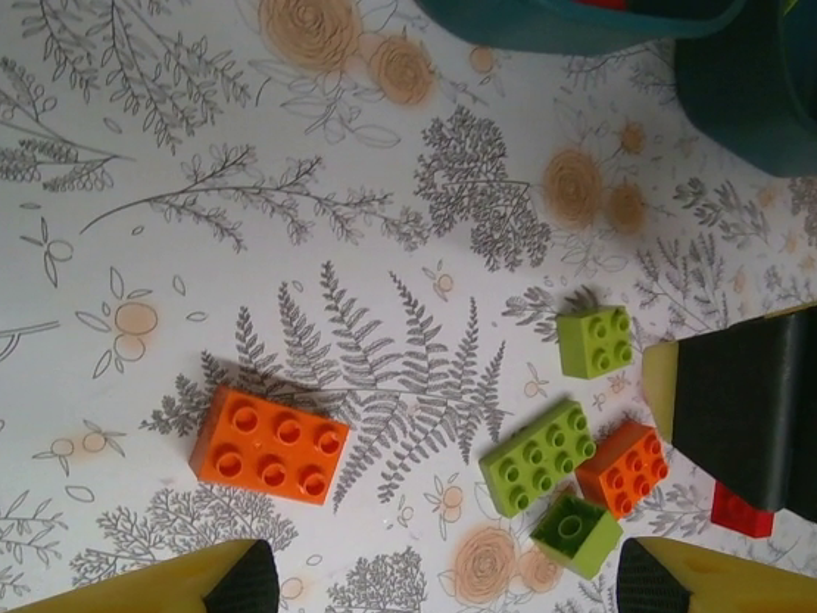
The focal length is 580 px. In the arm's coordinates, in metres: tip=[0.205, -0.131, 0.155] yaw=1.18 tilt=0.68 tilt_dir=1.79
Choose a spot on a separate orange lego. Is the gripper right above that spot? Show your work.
Separate orange lego: pixel (256, 445)
Spot straight below the gripper: (246, 432)
Gap right in the picture ~ 0.003 m
Gap up in the picture ~ -0.005 m
Picture right, in the arm's axes = (cos(yaw), sin(yaw)) = (cos(1.18), sin(1.18)) = (0.381, 0.925)
Picture up, in the arm's axes = (-sin(yaw), cos(yaw)) = (-0.925, 0.381)
Move = gap right * picture right + gap up * picture up = 0.003 * (0.381, 0.925) + (-0.005) * (-0.925, 0.381) = (0.006, 0.001) m
Target = tip + move = (0.205, -0.131) + (0.006, 0.001) = (0.211, -0.130) m
Distance to move = sqrt(0.006**2 + 0.001**2) = 0.006 m
Lined up (within 0.02 m)? 0.006 < 0.02, so yes
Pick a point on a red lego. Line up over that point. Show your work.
Red lego: pixel (733, 515)
Spot straight below the gripper: (246, 432)
Gap right in the picture ~ 0.309 m
Gap up in the picture ~ -0.098 m
Picture right, in the arm's axes = (cos(yaw), sin(yaw)) = (cos(1.18), sin(1.18)) = (0.381, 0.925)
Picture up, in the arm's axes = (-sin(yaw), cos(yaw)) = (-0.925, 0.381)
Move = gap right * picture right + gap up * picture up = 0.309 * (0.381, 0.925) + (-0.098) * (-0.925, 0.381) = (0.208, 0.248) m
Target = tip + move = (0.205, -0.131) + (0.208, 0.248) = (0.413, 0.117) m
Distance to move = sqrt(0.208**2 + 0.248**2) = 0.324 m
Lined up before moving (within 0.02 m)? 0.324 >= 0.02, so no
